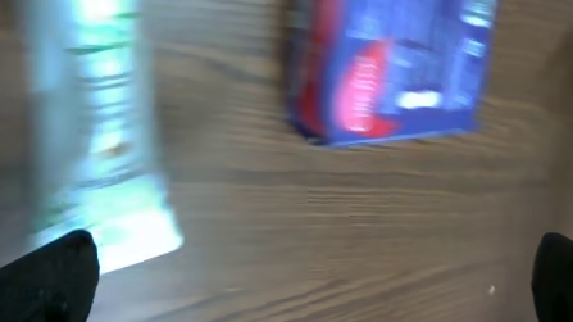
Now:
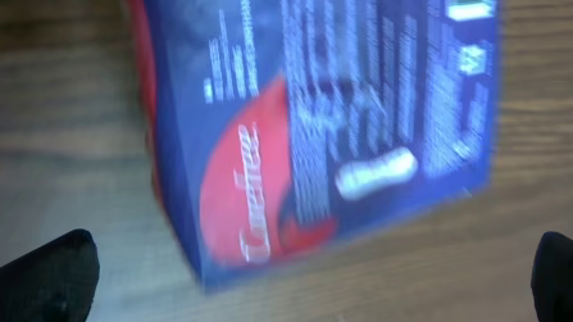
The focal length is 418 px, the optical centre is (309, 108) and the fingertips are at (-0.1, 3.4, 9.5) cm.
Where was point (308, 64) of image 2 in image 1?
[400, 31]
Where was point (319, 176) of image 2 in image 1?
[393, 93]
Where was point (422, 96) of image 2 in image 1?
[449, 63]
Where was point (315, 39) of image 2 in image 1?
[405, 19]
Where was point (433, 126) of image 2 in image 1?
[452, 82]
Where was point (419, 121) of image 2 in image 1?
[445, 76]
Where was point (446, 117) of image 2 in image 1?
[458, 78]
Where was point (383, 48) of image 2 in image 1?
[435, 31]
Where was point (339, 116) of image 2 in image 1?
[410, 62]
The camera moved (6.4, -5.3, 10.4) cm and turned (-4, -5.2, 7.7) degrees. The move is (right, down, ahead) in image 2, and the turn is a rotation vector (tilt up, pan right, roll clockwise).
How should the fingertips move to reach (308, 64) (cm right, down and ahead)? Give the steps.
Match in image 1: (400, 31)
Lens distortion: small
Corrected for the turn = (400, 31) rotated by (4, 5.2, -7.7) degrees = (429, -16)
Parallax in x = 429 − 308 = 121 px
Pixels from centre = 429 − 309 = 120 px
Depth = (focal length × move right − pixels from centre × move ahead) ÷ parallax = (418 × 6.4 − 120 × 10.4) ÷ 121 = (2675.2 − 1248) ÷ 121 = 1427.2 ÷ 121 = 11.8 cm
Right of the camera = (x − centre x) × depth ÷ focal length = (308 − 309) × 11.8 ÷ 418 = 0.0 cm
Down from the camera = (y − centre y) × depth ÷ focal length = (64 − 108) × 11.8 ÷ 418 = -1.2 cm
From the fingertips = (right, down, depth) − fingertips = (0.0, -1.2, 11.8) − (-0.1, 3.4, 9.5) = (0.1, -4.6, 2.3) cm
Would the fingertips close on that exact spot? no
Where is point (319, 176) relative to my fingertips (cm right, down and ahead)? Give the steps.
Match in image 1: (393, 93)
Lens distortion: small
Corrected for the turn = (393, 93) rotated by (4, 5.2, -7.7) degrees = (429, 49)
Parallax in y = 49 − 176 = -127 px
Pixels from centre = 49 − 108 = -59 px
Depth = (focal length × move down − pixels from centre × move ahead) ÷ parallax = (418 × (-5.3) − (-59) × 10.4) ÷ (-127) = (-2215.4 − (-613.6)) ÷ (-127) = -1601.8 ÷ (-127) = 12.6 cm
Right of the camera = (x − centre x) × depth ÷ focal length = (319 − 309) × 12.6 ÷ 418 = 0.3 cm
Down from the camera = (y − centre y) × depth ÷ focal length = (176 − 108) × 12.6 ÷ 418 = 2.0 cm
From the fingertips = (right, down, depth) − fingertips = (0.3, 2.0, 12.6) − (-0.1, 3.4, 9.5) = (0.4, -1.4, 3.1) cm
Would the fingertips close on that exact spot? no
